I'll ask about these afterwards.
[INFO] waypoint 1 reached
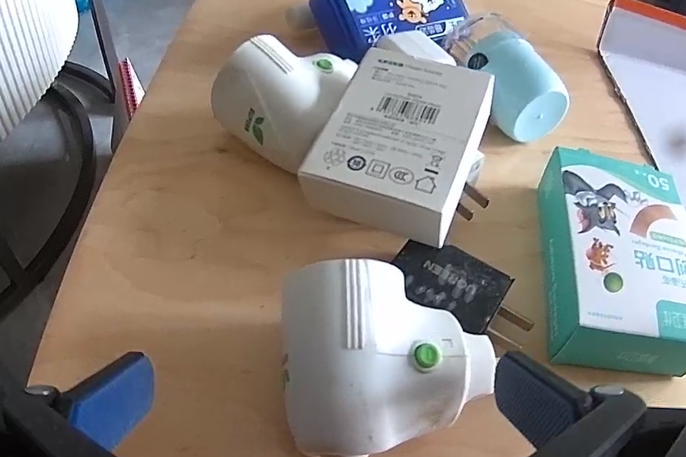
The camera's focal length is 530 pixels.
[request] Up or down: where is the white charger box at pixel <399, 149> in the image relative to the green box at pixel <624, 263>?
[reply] up
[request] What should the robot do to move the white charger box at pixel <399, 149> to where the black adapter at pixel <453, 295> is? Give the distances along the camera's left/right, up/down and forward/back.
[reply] right by 18 mm, then down by 53 mm, then back by 6 mm
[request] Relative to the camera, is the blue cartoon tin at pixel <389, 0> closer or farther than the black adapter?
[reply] farther
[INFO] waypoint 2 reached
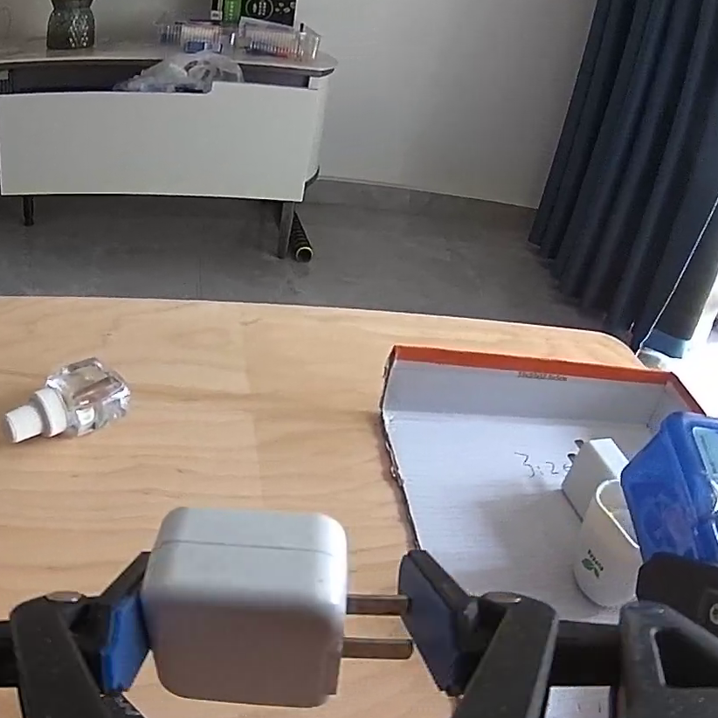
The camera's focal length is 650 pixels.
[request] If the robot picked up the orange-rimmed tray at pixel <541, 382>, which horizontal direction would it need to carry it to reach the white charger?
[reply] left
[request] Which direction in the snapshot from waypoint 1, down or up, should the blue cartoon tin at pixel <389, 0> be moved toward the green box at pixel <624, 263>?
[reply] down
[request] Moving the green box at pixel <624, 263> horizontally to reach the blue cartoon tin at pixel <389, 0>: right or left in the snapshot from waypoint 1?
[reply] left
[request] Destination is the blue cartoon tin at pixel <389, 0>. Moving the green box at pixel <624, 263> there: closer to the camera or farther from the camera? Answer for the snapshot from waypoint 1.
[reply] farther
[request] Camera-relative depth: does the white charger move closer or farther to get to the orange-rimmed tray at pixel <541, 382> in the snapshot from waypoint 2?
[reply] farther
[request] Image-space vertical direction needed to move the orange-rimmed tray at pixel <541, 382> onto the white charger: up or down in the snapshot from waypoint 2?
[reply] down
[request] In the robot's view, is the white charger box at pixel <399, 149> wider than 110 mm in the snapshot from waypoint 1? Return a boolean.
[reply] false
